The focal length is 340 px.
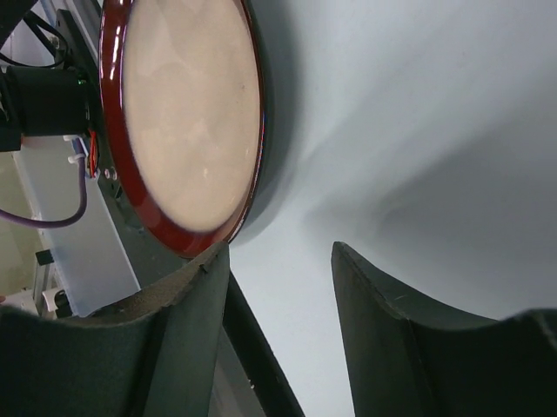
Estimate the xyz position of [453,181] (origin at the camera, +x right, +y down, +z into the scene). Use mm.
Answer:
(65, -11, 127)

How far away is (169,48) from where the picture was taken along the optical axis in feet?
0.748

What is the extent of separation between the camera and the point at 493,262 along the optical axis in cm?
12.3

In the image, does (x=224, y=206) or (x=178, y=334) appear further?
(x=224, y=206)

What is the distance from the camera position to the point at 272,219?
20.2cm

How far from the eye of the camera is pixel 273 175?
194 millimetres

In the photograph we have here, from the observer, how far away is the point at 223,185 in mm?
215

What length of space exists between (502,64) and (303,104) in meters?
0.086

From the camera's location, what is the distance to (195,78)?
215 millimetres

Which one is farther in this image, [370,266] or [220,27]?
[220,27]

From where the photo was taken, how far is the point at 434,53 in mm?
123

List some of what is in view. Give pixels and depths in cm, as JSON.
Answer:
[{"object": "dark-red-rimmed cream dish", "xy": [187, 122], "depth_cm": 23.1}]

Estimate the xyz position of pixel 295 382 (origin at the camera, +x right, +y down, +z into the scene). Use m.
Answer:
(0.008, 0.111, 0.218)

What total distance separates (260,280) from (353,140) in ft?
0.371

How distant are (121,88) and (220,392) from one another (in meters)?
0.270

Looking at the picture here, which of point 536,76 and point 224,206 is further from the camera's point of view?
point 224,206

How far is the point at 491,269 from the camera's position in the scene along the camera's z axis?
124 millimetres

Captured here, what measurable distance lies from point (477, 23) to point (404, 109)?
0.036 m
